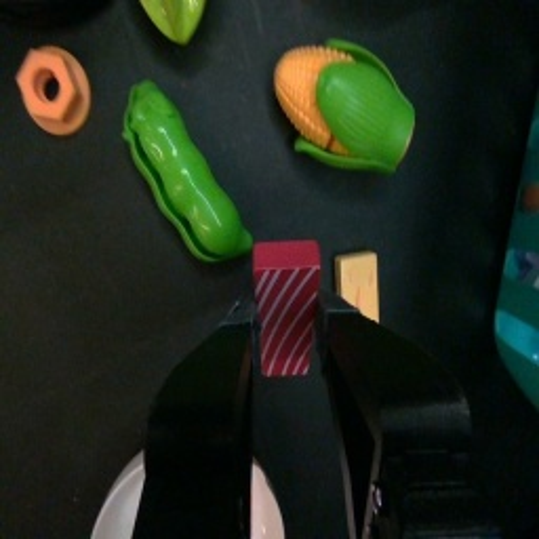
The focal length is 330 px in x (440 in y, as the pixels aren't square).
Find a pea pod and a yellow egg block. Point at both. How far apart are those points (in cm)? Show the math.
Pea pod: at (188, 175), depth: about 16.7 cm
Yellow egg block: at (356, 285), depth: about 20.8 cm
Gap across the image: about 10.5 cm
Depth gap = 20.8 - 16.7 = 4.1 cm
Total distance = sqrt(gap across the image^2 + depth gap^2) = sqrt(10.5^2 + 4.1^2) = 11.3 cm
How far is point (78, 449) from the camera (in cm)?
19.7
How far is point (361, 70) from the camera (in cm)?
15.7
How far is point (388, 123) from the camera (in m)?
0.16
